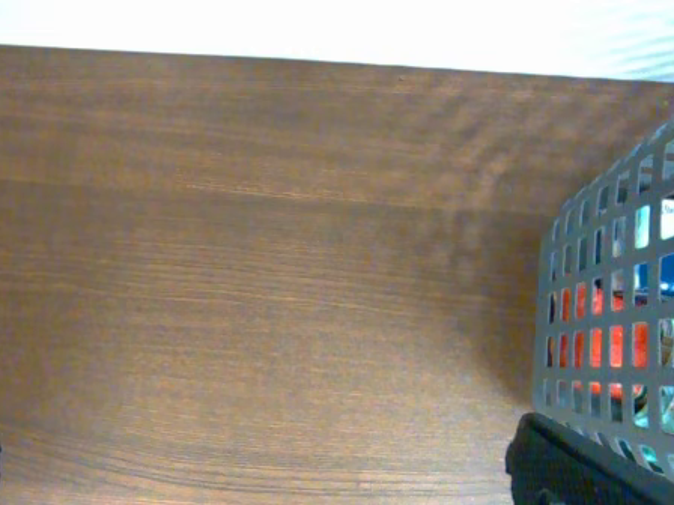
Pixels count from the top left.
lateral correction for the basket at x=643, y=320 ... right
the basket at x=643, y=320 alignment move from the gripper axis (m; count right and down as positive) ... [0.21, 0.08]
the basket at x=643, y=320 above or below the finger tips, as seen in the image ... above
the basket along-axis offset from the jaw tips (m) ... 0.17
